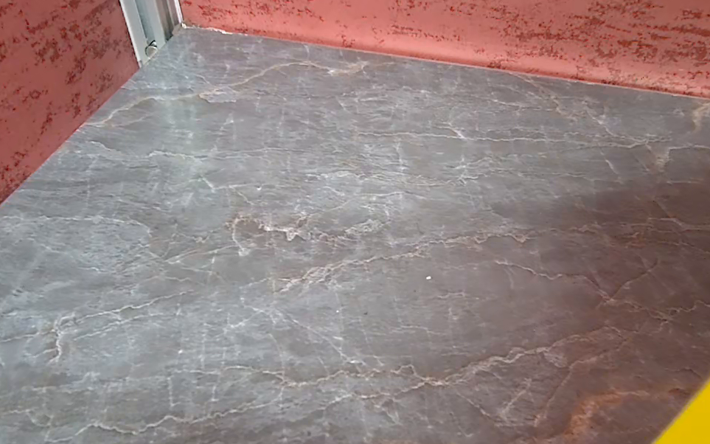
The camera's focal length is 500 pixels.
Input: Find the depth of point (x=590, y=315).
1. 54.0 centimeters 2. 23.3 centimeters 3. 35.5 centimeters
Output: 2
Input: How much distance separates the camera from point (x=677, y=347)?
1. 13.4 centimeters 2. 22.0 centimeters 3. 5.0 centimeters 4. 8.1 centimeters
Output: 2
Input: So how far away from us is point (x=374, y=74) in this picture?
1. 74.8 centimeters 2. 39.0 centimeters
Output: 2
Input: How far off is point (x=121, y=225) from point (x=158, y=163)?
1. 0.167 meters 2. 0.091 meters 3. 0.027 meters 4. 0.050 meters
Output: 4
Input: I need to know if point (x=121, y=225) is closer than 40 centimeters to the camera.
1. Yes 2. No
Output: 1
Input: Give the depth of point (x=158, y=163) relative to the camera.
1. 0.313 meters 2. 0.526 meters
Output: 1
